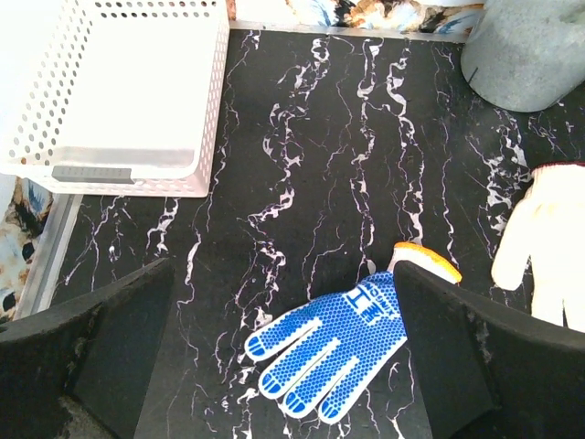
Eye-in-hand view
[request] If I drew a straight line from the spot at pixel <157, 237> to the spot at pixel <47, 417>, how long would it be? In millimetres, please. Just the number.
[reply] 351
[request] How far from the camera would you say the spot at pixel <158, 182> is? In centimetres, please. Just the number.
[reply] 37.8
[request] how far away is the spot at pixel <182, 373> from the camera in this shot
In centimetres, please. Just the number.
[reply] 35.9
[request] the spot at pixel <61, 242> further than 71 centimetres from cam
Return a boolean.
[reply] False
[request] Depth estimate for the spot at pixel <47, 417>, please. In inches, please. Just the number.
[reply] 2.9
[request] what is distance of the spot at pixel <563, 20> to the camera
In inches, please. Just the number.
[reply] 13.7
